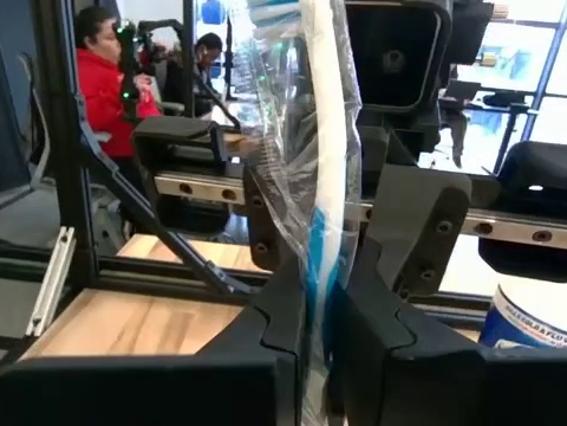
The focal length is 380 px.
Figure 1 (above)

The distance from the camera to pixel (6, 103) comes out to 2.72 m.
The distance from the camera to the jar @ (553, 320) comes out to 0.32 m.
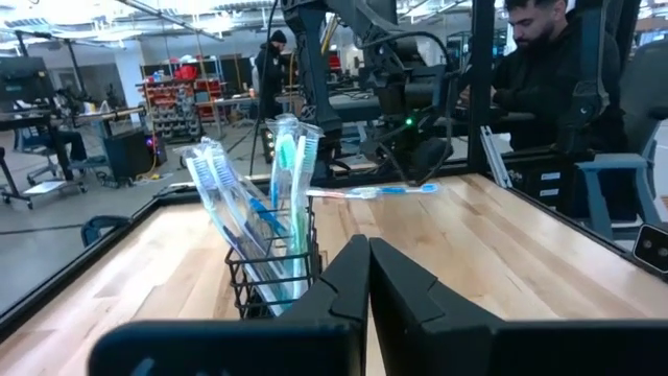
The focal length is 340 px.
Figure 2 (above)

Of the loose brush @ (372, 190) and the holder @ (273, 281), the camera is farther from the loose brush.
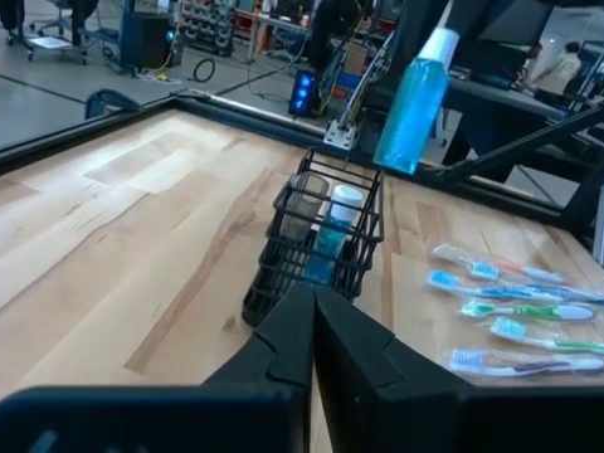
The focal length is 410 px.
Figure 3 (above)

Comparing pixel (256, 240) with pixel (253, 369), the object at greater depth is pixel (256, 240).
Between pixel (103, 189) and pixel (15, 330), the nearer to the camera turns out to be pixel (15, 330).
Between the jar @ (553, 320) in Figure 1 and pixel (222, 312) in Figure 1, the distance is 0.41 m.
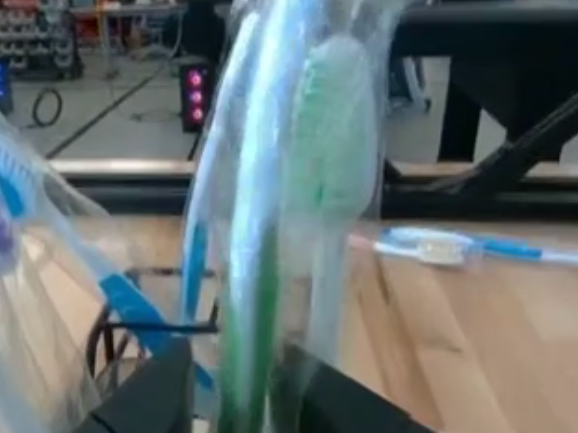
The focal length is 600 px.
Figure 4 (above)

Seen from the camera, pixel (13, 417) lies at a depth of 0.10 m.
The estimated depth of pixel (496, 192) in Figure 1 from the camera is 0.14 m.
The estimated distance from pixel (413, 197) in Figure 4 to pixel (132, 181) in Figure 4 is 0.27 m.
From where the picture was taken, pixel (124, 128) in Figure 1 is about 1.67 m away.
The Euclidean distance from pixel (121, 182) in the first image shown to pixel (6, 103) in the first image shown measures 2.89 m.
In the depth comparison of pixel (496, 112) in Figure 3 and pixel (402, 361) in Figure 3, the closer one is pixel (402, 361) in Figure 3.
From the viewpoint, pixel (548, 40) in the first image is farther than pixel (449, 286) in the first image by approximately 3.04 m.
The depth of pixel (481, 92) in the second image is 0.72 m.
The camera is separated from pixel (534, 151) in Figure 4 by 0.57 m.
